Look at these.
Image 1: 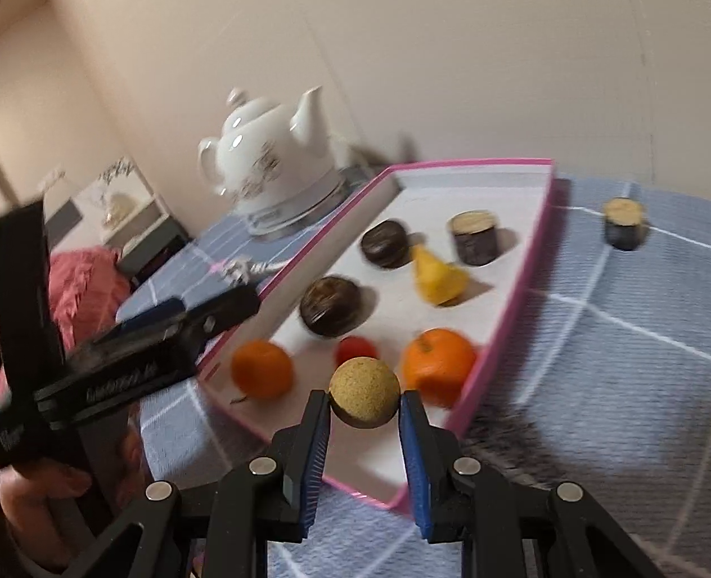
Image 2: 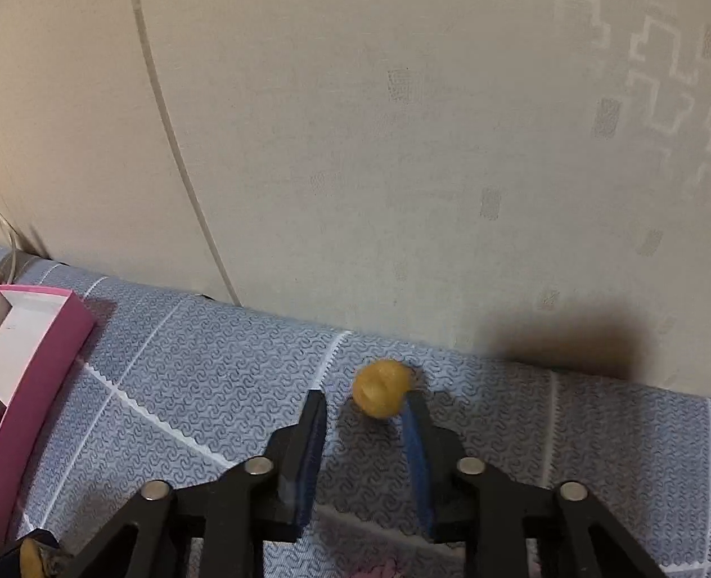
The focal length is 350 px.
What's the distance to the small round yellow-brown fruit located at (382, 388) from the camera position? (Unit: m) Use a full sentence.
The distance between the lens and the small round yellow-brown fruit located at (382, 388) is 0.131 m.
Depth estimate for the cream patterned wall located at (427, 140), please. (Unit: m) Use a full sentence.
The cream patterned wall located at (427, 140) appears at a camera distance of 0.108 m.
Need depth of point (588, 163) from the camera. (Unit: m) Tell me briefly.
The distance between the lens and point (588, 163) is 0.090 m.
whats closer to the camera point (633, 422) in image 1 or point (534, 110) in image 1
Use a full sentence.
Between point (633, 422) in image 1 and point (534, 110) in image 1, the one closer to the camera is point (633, 422) in image 1.
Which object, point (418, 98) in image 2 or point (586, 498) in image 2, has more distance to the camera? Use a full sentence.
Ranking point (418, 98) in image 2 and point (586, 498) in image 2 by depth, the farther comes out as point (418, 98) in image 2.
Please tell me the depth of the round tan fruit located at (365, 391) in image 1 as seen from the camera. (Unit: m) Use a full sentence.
Measured from the camera, the round tan fruit located at (365, 391) in image 1 is 0.113 m away.
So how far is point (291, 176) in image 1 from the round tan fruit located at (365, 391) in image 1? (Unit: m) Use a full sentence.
The estimated distance from the round tan fruit located at (365, 391) in image 1 to point (291, 176) in image 1 is 0.335 m.
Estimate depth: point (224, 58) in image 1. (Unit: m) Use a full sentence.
Seen from the camera, point (224, 58) in image 1 lies at a depth of 0.550 m.
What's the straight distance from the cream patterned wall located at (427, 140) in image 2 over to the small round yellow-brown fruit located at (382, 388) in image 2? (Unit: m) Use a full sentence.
The distance of the cream patterned wall located at (427, 140) in image 2 from the small round yellow-brown fruit located at (382, 388) in image 2 is about 0.093 m.
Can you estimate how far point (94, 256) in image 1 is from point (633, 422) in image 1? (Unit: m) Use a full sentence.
The actual distance between point (633, 422) in image 1 and point (94, 256) in image 1 is close to 2.153 m.
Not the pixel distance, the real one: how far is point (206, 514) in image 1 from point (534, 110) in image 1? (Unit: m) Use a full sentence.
Measured in 3D, the distance from point (206, 514) in image 1 to point (534, 110) in image 1 is 0.384 m.
